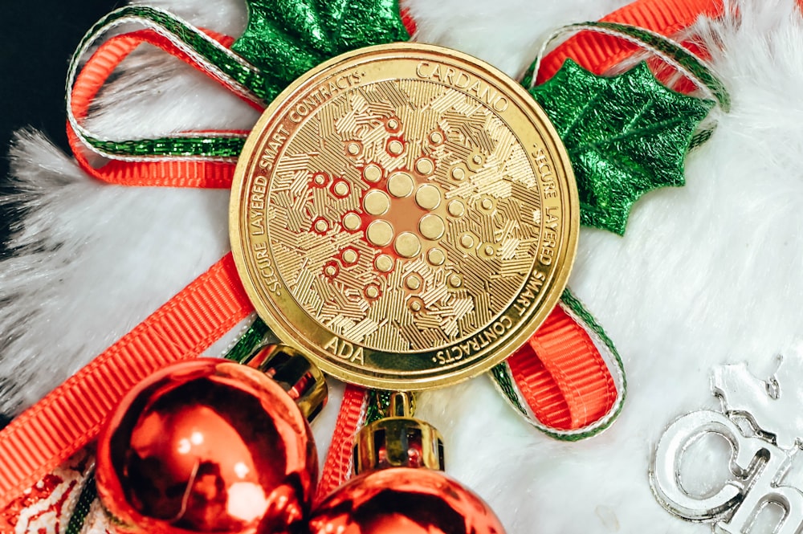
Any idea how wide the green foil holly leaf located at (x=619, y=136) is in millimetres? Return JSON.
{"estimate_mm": 18}
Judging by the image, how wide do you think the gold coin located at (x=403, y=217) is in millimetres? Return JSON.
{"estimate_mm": 40}
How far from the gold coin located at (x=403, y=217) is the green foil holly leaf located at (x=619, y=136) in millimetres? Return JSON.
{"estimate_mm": 27}
